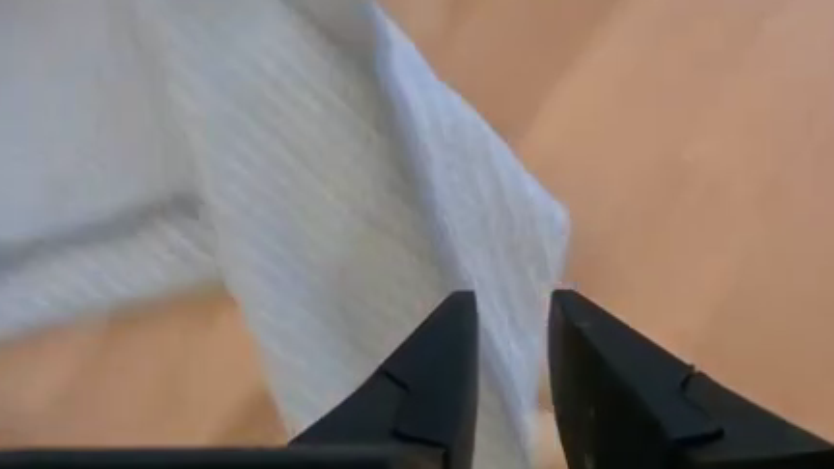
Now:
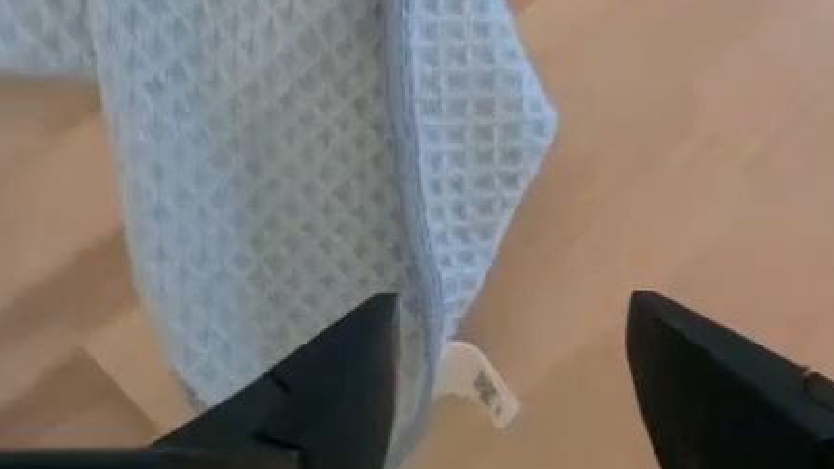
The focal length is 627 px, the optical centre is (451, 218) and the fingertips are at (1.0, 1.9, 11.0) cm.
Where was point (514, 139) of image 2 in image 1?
[537, 246]
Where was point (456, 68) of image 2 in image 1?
[477, 207]
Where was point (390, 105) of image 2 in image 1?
[434, 244]
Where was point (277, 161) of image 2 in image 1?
[361, 306]
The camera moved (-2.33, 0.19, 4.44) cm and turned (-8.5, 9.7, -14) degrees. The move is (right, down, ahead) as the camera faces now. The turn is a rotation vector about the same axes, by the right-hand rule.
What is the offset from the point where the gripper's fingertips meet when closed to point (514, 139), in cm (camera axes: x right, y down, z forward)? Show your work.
Match in image 1: (537, 246)
Lens distortion: small
With the camera's turn undone = (537, 246) rotated by (8.5, -9.7, 14) degrees = (433, 161)
Shift in x = 433 - 514 = -81 px
Pixels from centre = 433 - 451 = -18 px
Depth = (focal length · move right - pixels from centre · move ahead) / shift = (627 · (-2.33) - (-18) · 4.44) / (-81) = (-1460.91 - (-79.92)) / (-81) = -1380.99 / (-81) = 17.0 cm
Right of the camera = (x - centre x) · depth / focal length = (514 - 451) · 17.0 / 627 = 1.7 cm
Down from the camera = (y - centre y) · depth / focal length = (139 - 218) · 17.0 / 627 = -2.1 cm
From the fingertips = (right, down, depth) - fingertips = (1.7, -2.1, 17.0) - (1.0, 1.9, 11.0) = (0.7, -4.0, 6.0) cm
Would the fingertips close on that exact spot? no
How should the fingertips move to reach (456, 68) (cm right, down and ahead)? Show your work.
Match in image 1: (477, 207)
Lens distortion: small
With the camera's turn undone = (477, 207) rotated by (8.5, -9.7, 14) degrees = (384, 107)
Shift in x = 384 - 456 = -72 px
Pixels from centre = 384 - 451 = -67 px
Depth = (focal length · move right - pixels from centre · move ahead) / shift = (627 · (-2.33) - (-67) · 4.44) / (-72) = (-1460.91 - (-297.48)) / (-72) = -1163.43 / (-72) = 16.2 cm
Right of the camera = (x - centre x) · depth / focal length = (456 - 451) · 16.2 / 627 = 0.1 cm
Down from the camera = (y - centre y) · depth / focal length = (68 - 218) · 16.2 / 627 = -3.9 cm
From the fingertips = (right, down, depth) - fingertips = (0.1, -3.9, 16.2) - (1.0, 1.9, 11.0) = (-0.9, -5.8, 5.2) cm
Would the fingertips close on that exact spot? no
